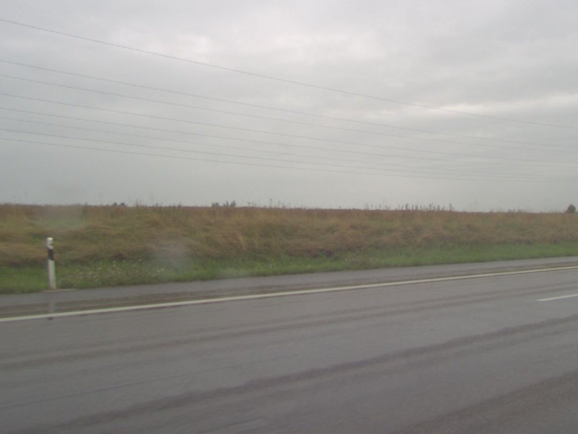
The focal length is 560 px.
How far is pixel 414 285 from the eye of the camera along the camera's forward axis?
12853 mm

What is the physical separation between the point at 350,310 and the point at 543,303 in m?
3.66

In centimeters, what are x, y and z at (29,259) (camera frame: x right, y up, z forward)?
(-677, -108, 1552)

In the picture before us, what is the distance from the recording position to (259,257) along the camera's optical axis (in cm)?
1933

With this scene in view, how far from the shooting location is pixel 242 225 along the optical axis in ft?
69.6

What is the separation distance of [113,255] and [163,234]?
1.96 m

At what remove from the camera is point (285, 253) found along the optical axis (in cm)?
1996

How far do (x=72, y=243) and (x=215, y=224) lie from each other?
534cm

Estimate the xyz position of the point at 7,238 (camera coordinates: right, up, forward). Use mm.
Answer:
(-7660, -568, 16270)

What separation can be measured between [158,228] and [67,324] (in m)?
10.5

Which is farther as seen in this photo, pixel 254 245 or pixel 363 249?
pixel 363 249

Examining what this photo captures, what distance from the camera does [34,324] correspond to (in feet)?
27.7

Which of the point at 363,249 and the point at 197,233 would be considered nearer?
the point at 197,233

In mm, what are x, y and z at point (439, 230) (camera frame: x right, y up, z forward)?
(7125, -631, 25936)

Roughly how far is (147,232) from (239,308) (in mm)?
9594

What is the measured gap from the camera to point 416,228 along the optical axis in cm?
2573

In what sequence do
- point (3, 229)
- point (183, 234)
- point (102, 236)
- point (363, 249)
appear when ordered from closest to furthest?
point (3, 229)
point (102, 236)
point (183, 234)
point (363, 249)

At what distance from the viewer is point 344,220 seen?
2508 centimetres

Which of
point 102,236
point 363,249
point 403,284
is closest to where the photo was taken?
point 403,284

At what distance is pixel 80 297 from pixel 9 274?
4541 millimetres

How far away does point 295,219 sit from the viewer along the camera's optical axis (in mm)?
24304

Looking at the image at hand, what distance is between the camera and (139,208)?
20.3 m

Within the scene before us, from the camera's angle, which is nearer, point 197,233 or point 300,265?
point 300,265
